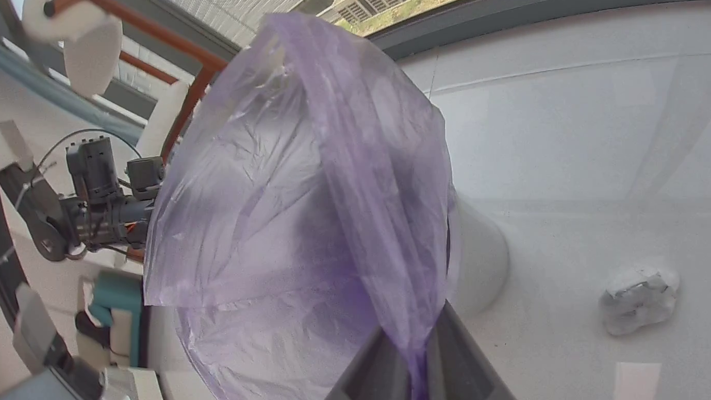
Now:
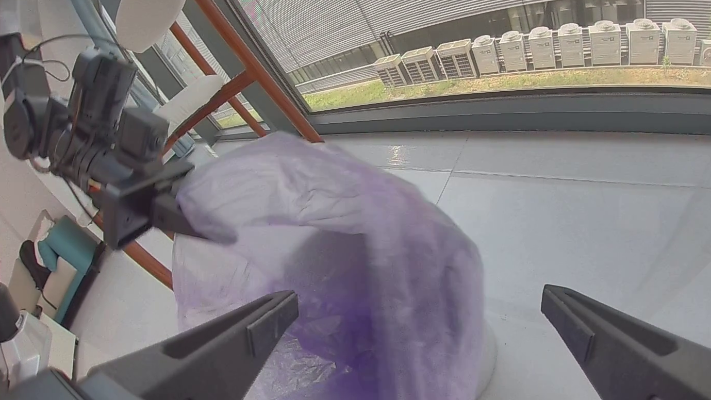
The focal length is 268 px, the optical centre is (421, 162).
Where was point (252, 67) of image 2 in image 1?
[209, 60]
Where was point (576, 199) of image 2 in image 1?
[567, 88]
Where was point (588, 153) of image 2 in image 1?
[571, 39]
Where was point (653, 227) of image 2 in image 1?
[649, 104]
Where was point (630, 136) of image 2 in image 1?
[611, 14]
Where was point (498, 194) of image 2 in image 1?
[490, 100]
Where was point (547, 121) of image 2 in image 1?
[524, 15]
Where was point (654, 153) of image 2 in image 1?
[639, 28]
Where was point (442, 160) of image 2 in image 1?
[428, 80]
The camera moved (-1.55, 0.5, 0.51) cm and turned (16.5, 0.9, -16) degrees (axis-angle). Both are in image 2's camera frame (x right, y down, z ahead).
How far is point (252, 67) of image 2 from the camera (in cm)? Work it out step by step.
Match in image 1: (209, 60)
Lens distortion: too large to triangulate
Depth by eye ~ 43.3 cm
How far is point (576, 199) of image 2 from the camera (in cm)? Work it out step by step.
Match in image 1: (567, 88)
Lens distortion: too large to triangulate
Depth by eye ~ 43.0 cm
